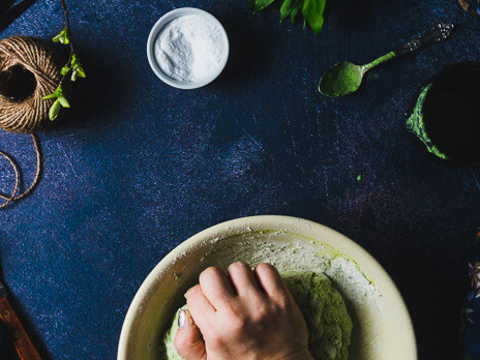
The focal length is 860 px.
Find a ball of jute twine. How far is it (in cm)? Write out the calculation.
Position in the image: (15, 99)
Edges: (4, 207), (21, 35)
Apparent size = sqrt((21 - 4)^2 + (207 - 35)^2) = 173 px
True size: about 16.0 cm
Distance from the camera = focal length * true size / apparent size = 860 * 16.0 / 173 = 79.5 cm
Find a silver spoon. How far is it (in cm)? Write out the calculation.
Position in the image: (356, 72)
Edges: (319, 89), (453, 25)
Apparent size = sqrt((453 - 319)^2 + (89 - 25)^2) = 148 px
True size: about 14.4 cm
Distance from the camera = focal length * true size / apparent size = 860 * 14.4 / 148 = 83.7 cm
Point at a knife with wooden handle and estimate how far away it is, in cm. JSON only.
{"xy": [0, 301], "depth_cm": 83.0}
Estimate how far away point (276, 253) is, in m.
0.76
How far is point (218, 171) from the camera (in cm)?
83.8
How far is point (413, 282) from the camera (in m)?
0.83
